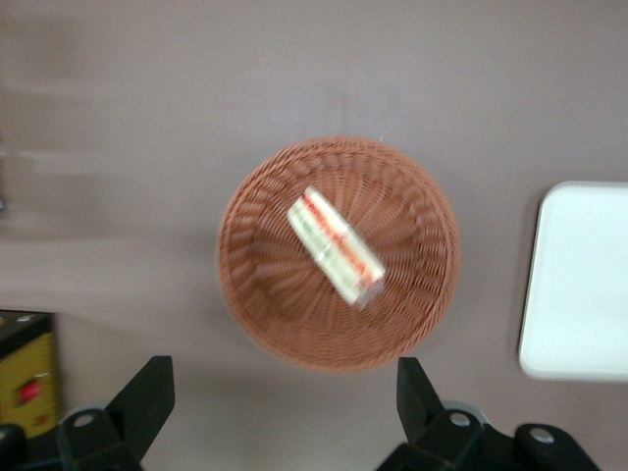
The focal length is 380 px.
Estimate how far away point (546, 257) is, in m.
0.505
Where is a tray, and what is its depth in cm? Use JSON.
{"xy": [579, 280], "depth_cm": 51.0}
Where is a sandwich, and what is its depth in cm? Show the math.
Location: (335, 246)
Opposite edges: (317, 262), (354, 230)
Span in pixels = √((354 - 317)² + (262 - 230)²) = 49 px
True span ≈ 5.4 cm
Distance from the camera = focal length × true span / span in pixels = 380 × 5.4 / 49 = 41.9 cm
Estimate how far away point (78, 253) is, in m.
0.518
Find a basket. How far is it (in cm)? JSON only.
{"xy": [235, 286], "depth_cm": 47.6}
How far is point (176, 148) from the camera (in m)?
0.488
